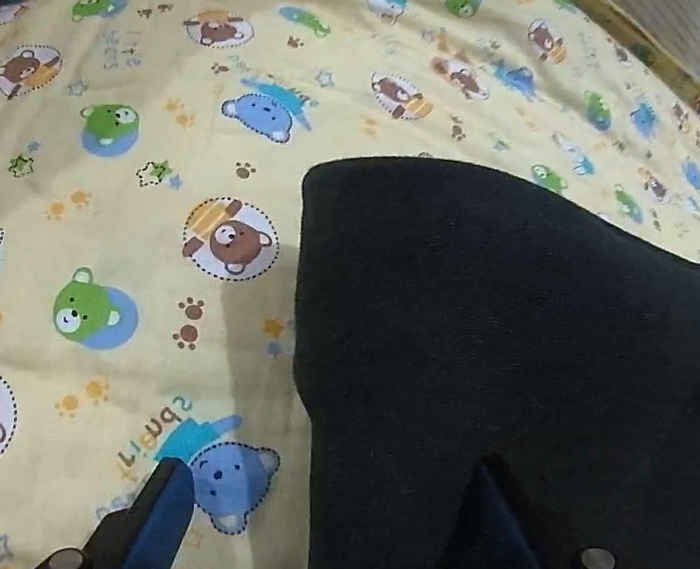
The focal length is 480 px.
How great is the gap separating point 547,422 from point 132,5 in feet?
0.824

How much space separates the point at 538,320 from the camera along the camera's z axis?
127mm

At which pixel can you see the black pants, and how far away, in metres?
[501, 393], 0.120 metres

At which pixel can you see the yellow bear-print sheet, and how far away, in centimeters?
(44, 253), 13.1 centimeters

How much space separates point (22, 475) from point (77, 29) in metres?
0.191

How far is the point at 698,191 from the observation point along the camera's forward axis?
324 mm

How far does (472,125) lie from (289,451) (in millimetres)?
183

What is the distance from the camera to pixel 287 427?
0.447 feet

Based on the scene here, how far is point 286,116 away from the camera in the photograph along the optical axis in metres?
0.187

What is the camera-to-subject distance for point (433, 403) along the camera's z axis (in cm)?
11.5

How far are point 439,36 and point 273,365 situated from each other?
22.6 cm

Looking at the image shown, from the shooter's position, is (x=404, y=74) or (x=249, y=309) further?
(x=404, y=74)

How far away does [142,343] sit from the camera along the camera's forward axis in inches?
5.18

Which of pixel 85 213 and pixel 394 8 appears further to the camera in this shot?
pixel 394 8

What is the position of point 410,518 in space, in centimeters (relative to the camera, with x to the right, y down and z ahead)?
(1.5, 5.4, 10.2)

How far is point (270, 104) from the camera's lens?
0.614 feet

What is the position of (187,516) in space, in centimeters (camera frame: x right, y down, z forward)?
(-4.0, 5.7, 10.4)

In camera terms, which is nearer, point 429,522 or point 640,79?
point 429,522

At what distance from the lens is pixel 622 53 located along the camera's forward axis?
30.4 cm
